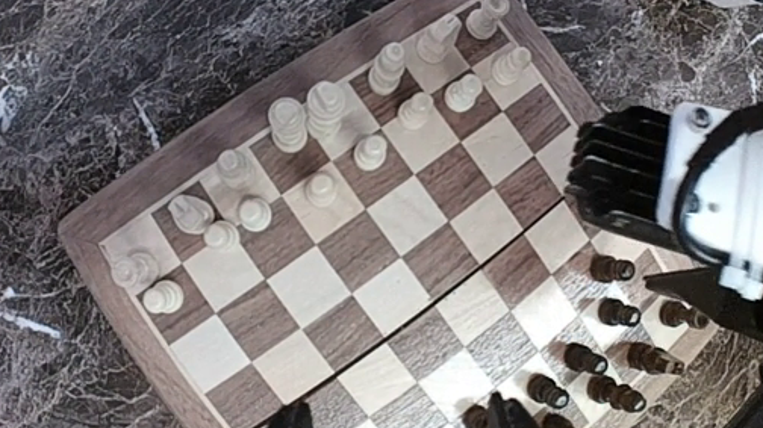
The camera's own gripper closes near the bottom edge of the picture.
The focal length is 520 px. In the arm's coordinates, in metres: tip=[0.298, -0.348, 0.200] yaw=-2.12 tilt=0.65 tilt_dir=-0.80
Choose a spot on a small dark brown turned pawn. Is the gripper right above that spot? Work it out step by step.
Small dark brown turned pawn: at (601, 389)
Spot straight below the gripper: (339, 325)
Error right in the image ≈ 0.142 m
Error up in the image ≈ -0.046 m
Image right, in the arm's axes = (cos(yaw), sin(yaw)) = (cos(-2.12), sin(-2.12)) = (-0.522, -0.853)
Image up, in the arm's axes = (-sin(yaw), cos(yaw)) = (0.853, -0.522)
Move = error right · image right + error up · image up = 0.142 · (-0.522, -0.853) + (-0.046) · (0.853, -0.522) = (-0.113, -0.097) m
New position = tip + move = (0.298, -0.348) + (-0.113, -0.097) = (0.185, -0.445) m
Distance to move = √((-0.113)² + (-0.097)²) = 0.149 m
Lined up (within 0.02 m)? 0.149 ≥ 0.02, so no
